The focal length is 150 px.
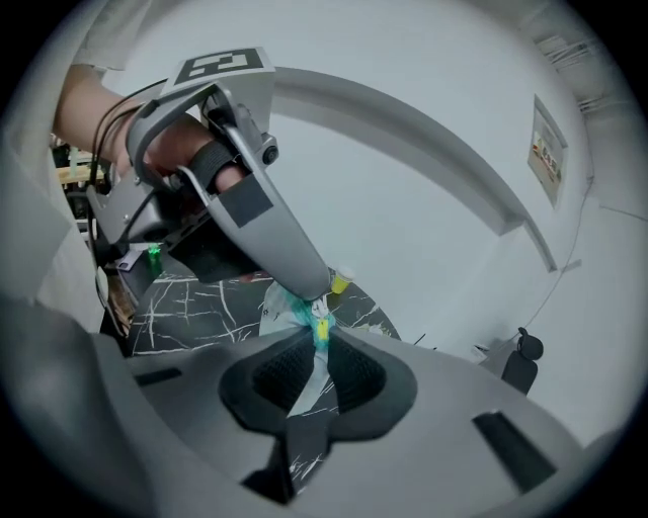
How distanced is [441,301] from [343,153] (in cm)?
96.4

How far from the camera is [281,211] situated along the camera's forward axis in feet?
0.227

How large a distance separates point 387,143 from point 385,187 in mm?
202

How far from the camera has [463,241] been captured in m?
0.630

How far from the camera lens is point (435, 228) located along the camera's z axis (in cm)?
63.7

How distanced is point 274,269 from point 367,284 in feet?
2.521

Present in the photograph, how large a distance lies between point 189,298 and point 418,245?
0.892 m

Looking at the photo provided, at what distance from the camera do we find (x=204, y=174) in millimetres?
62

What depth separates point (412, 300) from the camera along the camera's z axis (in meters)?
0.781

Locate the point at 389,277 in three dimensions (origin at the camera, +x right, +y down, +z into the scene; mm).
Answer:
(337, 120, 755)

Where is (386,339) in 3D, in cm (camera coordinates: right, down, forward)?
(3.7, 5.1, 8.1)

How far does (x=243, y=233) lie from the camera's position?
6.6cm

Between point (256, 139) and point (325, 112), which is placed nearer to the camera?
point (256, 139)

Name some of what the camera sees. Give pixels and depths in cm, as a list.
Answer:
- yellow tag (323, 328): 10.3 cm

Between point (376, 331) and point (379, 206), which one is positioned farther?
point (379, 206)

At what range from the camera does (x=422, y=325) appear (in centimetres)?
82.6

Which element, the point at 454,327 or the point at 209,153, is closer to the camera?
the point at 209,153

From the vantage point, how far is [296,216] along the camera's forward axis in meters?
0.717
